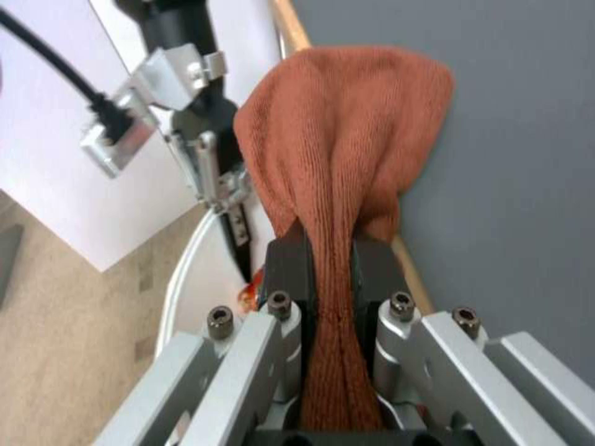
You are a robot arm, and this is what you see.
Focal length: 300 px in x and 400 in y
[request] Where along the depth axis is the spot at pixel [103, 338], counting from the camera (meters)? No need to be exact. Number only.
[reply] 1.32
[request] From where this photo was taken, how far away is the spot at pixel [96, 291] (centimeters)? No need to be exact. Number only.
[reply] 140
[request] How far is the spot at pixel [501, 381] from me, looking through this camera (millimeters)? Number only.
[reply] 62
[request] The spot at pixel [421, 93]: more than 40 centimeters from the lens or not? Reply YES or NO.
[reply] NO
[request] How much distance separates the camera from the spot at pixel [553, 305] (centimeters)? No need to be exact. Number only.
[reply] 12
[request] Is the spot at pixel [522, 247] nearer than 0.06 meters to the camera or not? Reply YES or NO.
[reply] NO
